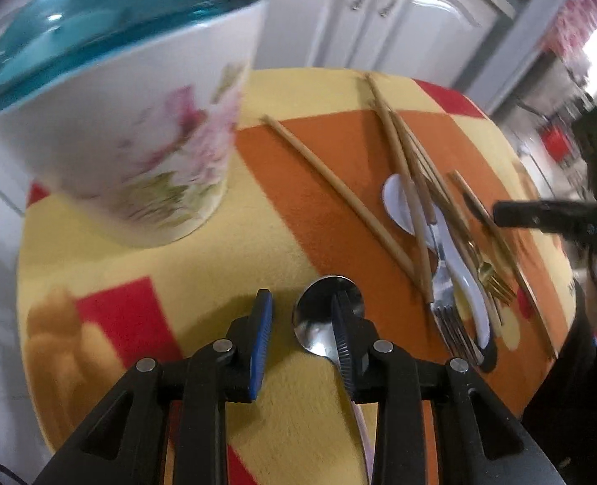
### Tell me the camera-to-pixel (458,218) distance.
I'd say 17.1 centimetres.

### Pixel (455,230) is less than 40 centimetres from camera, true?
yes

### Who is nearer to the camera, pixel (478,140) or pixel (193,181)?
Pixel (193,181), by the look of it.

